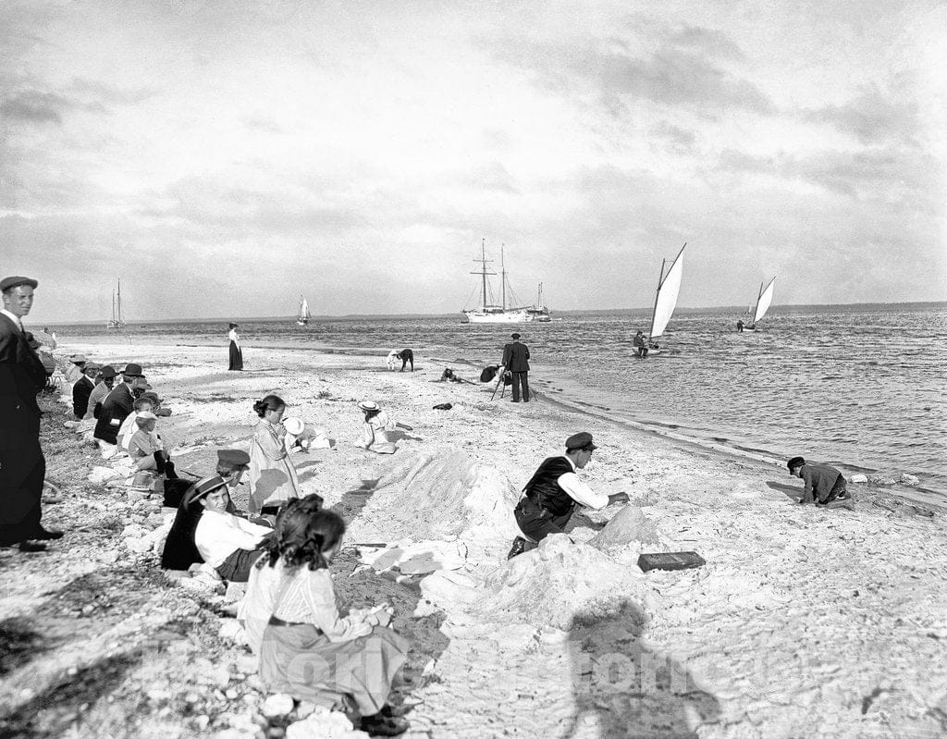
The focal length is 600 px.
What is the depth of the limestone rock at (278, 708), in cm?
331.1
